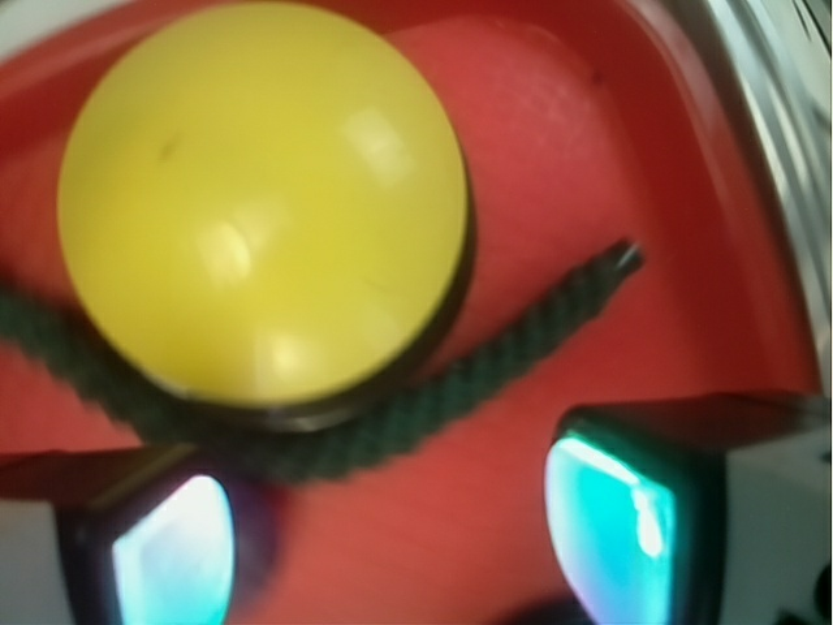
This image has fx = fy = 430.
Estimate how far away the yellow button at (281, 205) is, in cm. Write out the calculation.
True span ≈ 6.7 cm
Endpoints: (59, 205), (466, 205)
Apparent span = 466 − 59 = 407 px
Depth = focal length × true span ÷ apparent span = 430 × 6.7 ÷ 407 = 7.1 cm
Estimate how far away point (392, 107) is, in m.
0.069
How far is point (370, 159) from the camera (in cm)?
6.9
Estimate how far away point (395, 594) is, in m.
0.103
